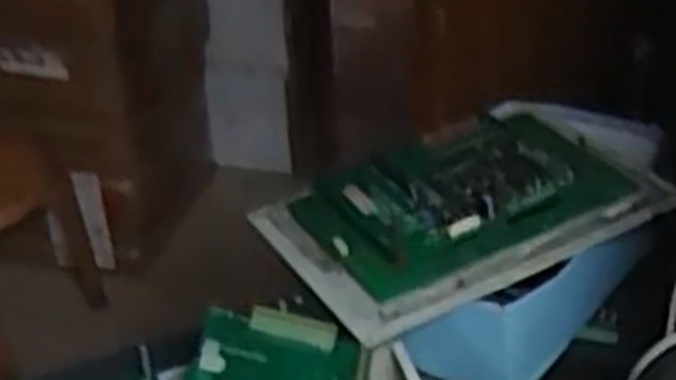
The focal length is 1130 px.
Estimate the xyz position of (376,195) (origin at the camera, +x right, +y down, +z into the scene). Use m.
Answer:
(0.032, 0.004, 0.932)

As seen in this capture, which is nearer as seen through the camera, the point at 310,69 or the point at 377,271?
the point at 377,271

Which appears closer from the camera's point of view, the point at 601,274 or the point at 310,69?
the point at 601,274

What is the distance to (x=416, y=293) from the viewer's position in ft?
2.762

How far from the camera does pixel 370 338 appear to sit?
0.843m

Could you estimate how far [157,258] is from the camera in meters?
1.753

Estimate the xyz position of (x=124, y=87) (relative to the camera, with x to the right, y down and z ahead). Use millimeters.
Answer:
(-293, -142, 1589)

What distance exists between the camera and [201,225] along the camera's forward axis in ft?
5.668

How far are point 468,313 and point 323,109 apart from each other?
1.076 metres

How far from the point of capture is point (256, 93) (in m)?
1.949

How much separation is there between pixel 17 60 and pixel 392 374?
3.135 ft

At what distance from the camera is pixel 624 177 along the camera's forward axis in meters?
0.925

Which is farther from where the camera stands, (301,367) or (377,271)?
(377,271)

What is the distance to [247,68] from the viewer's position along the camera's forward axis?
76.77 inches

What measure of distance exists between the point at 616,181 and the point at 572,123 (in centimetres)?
11.9

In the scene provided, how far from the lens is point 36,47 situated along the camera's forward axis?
156.8 centimetres

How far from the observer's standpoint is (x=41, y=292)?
1.781 m

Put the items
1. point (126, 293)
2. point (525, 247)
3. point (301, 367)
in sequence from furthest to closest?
point (126, 293) > point (525, 247) > point (301, 367)

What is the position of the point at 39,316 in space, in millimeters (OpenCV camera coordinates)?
(-454, 193, 1770)

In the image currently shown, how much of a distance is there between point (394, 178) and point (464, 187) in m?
0.062

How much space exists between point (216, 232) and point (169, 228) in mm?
84

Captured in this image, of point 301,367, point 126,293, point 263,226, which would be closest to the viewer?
point 301,367

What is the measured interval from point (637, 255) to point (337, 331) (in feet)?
0.922
